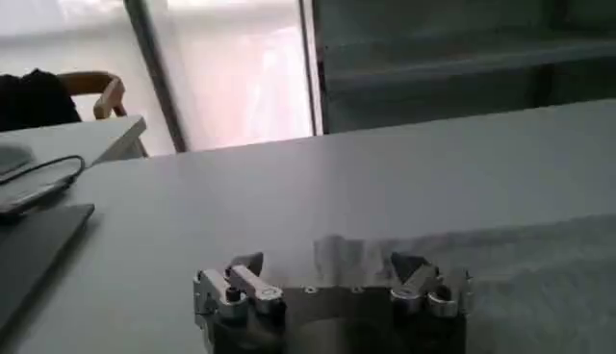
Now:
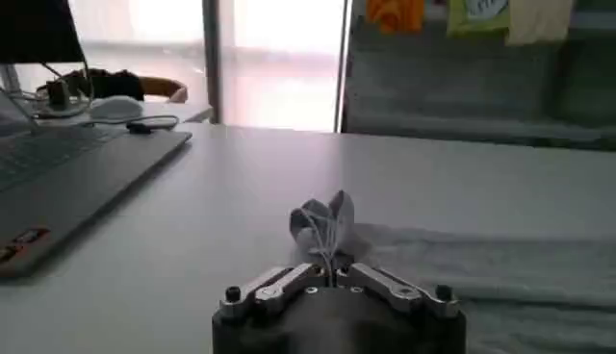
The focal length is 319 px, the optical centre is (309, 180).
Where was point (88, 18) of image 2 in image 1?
out of view
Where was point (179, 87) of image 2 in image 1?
[110, 78]
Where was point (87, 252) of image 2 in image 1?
out of view
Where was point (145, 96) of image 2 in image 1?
[76, 97]
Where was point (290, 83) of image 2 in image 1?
[245, 46]
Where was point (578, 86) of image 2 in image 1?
out of view
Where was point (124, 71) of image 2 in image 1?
[36, 73]
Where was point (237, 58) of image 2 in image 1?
[175, 26]
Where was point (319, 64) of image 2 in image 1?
[275, 16]
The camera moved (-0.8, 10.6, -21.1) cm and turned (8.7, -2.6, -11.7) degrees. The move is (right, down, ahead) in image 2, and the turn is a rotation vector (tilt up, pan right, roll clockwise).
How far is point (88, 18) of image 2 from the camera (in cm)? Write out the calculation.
Match in image 1: out of view, so can't triangulate
Estimated depth ≈ 168.9 cm
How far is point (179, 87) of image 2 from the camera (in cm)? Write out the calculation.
Match in image 1: (110, 78)
Lens distortion: small
Without the rotation = (110, 78) rotated by (-8.7, 2.6, 11.7) degrees = (156, 97)
Shift in x = 156 - 179 = -23 px
Pixels from centre = 156 - 309 = -153 px
Depth = (focal length × move right - pixels from centre × move ahead) / shift = (319 × (-0.8) - (-153) × (-21.1)) / (-23) = (-255.2 - 3228.3) / (-23) = -3483.5 / (-23) = 151.5 cm
